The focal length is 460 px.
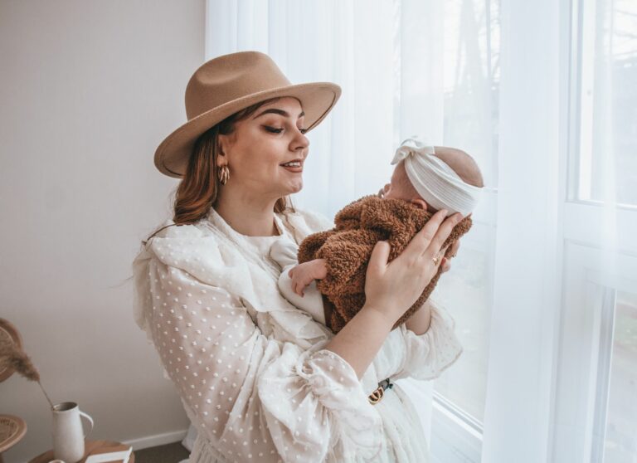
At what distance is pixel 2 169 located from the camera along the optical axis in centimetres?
228

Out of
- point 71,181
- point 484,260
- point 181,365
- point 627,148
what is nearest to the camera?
point 627,148

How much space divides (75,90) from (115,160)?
40cm

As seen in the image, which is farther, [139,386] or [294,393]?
[139,386]

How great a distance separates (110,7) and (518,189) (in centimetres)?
239

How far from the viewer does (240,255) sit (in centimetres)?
107

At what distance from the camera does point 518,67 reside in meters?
0.88

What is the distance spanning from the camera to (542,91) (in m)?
0.84

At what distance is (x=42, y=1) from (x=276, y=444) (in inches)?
98.1

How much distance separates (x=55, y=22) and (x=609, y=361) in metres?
2.70

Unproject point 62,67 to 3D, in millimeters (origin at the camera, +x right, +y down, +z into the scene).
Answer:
(-1301, -833, 2350)

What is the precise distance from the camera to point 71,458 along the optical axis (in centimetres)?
184

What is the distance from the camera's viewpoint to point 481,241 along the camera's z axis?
3.51 feet

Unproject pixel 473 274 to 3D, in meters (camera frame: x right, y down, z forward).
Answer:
(0.37, 0.10, 1.10)

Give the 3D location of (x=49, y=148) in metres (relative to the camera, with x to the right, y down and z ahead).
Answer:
(-1.37, -0.42, 2.35)

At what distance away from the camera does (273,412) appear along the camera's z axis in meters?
0.80

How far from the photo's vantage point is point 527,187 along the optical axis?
0.88 meters

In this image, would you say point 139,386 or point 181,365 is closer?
point 181,365

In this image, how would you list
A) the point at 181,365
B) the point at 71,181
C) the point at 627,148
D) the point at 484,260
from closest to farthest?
the point at 627,148, the point at 181,365, the point at 484,260, the point at 71,181

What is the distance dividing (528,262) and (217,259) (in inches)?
24.7

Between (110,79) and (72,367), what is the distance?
1.55 meters

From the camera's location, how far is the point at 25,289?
7.75 feet

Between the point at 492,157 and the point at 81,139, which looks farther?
the point at 81,139
